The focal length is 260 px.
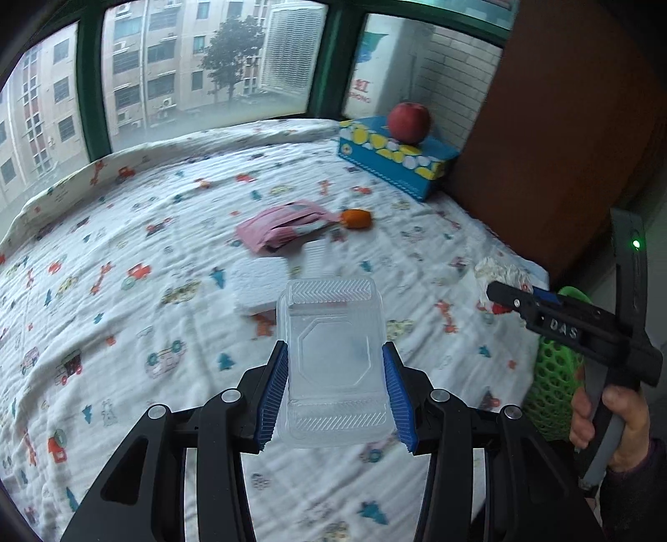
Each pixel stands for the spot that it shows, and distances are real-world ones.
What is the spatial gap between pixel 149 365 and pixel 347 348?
7.71 inches

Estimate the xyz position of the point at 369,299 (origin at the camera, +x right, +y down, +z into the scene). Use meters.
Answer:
(0.023, 0.010, 0.161)

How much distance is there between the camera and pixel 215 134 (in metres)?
0.454

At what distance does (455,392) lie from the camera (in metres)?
0.226

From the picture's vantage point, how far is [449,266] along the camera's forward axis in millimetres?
348

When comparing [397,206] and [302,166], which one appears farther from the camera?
[302,166]

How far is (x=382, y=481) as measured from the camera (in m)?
0.166

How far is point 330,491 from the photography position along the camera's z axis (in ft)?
0.516

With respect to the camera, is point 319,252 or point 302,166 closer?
point 319,252

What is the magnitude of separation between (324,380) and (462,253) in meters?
0.334

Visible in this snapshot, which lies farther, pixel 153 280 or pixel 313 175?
pixel 313 175

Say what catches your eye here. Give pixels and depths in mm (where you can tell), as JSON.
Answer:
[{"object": "blue tissue box", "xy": [396, 160], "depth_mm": 419}, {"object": "wrapper", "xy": [502, 274], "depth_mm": 209}, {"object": "red apple", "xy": [409, 123], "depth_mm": 379}, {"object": "pink packet", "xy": [283, 225], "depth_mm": 311}, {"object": "white foam block", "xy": [259, 286], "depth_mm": 245}, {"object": "clear plastic clamshell box", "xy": [333, 358]}]

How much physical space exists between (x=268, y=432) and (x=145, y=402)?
0.612ft

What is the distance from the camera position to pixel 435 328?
0.276 metres

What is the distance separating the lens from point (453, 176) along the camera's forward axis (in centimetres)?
43.5

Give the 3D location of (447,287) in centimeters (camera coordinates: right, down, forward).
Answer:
(15.3, 0.6, 31.9)

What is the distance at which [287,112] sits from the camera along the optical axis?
2.011 feet

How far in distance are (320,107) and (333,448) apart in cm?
79.9
